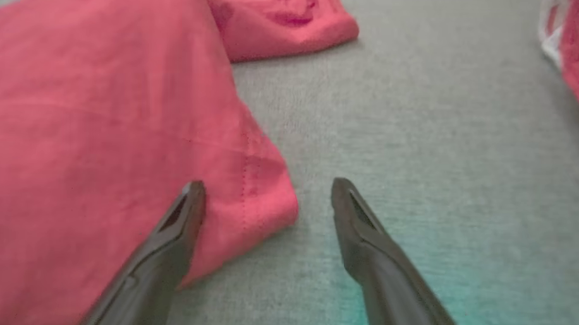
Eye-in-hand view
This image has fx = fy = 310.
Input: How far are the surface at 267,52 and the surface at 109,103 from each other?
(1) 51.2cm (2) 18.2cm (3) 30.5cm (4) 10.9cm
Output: 4
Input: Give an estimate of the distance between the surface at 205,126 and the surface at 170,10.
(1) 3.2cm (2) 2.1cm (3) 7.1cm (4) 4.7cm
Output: 4
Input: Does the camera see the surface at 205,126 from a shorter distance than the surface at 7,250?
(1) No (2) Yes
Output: 1
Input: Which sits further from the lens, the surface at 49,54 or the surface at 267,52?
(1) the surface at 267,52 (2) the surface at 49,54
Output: 1
